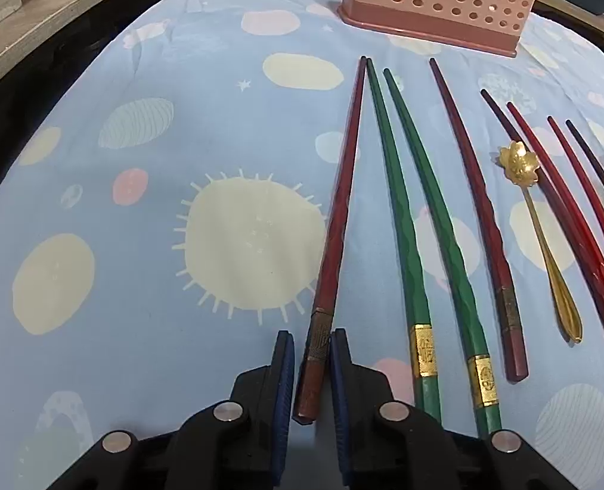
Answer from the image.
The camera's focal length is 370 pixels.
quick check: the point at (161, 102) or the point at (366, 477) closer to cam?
the point at (366, 477)
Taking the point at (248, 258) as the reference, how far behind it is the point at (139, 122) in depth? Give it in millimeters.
roughly 46 millimeters
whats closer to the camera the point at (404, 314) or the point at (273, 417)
the point at (273, 417)
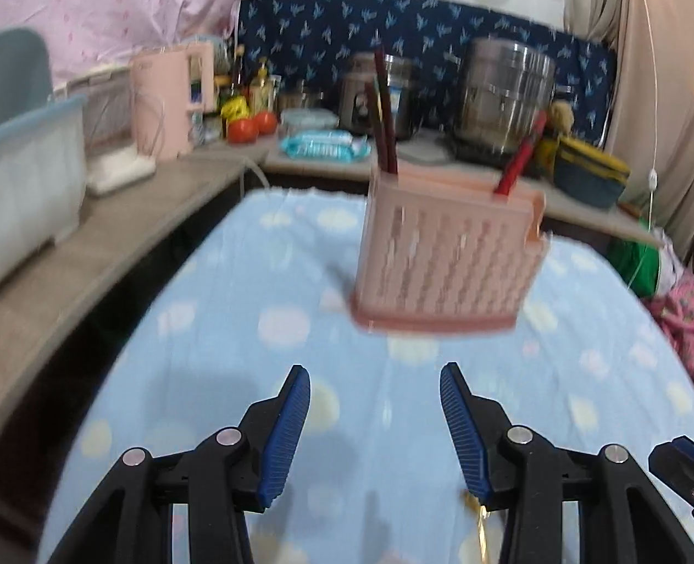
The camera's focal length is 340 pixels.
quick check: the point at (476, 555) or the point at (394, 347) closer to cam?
the point at (476, 555)
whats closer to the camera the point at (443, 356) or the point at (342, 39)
the point at (443, 356)
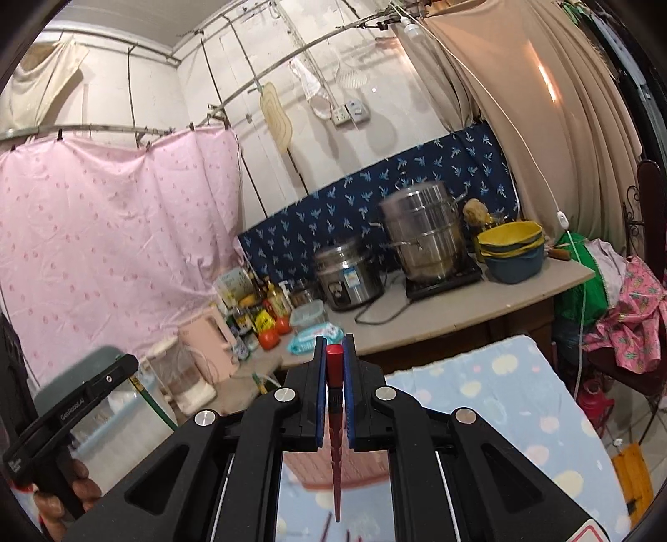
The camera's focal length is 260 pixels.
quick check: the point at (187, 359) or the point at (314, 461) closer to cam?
the point at (314, 461)
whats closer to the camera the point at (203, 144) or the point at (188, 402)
the point at (188, 402)
